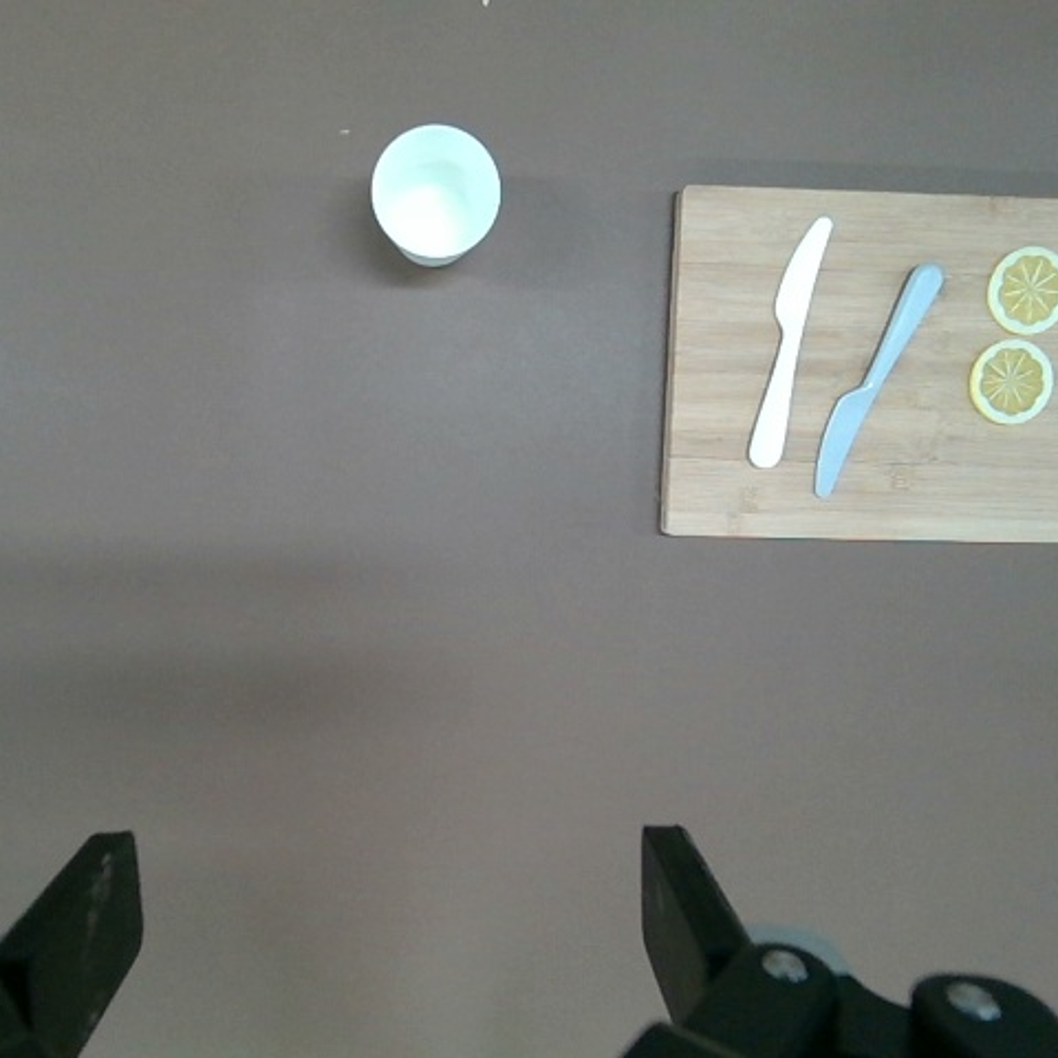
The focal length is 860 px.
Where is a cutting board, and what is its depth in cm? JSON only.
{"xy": [728, 474], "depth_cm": 59.5}
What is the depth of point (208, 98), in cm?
57.1
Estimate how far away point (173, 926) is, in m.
0.630
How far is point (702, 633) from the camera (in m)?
0.618
